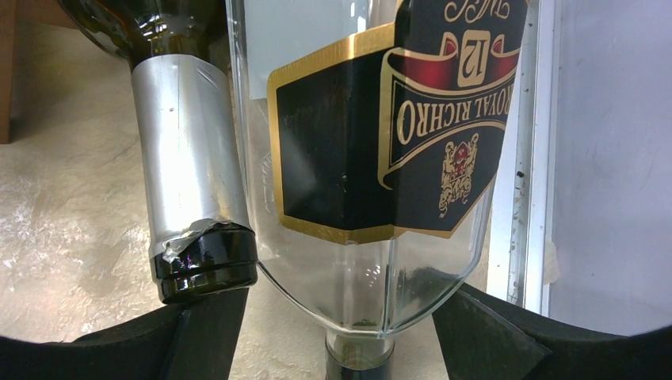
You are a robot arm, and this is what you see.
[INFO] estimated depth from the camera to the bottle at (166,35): 84 millimetres
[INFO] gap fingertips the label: 99 millimetres
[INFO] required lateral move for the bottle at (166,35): Left
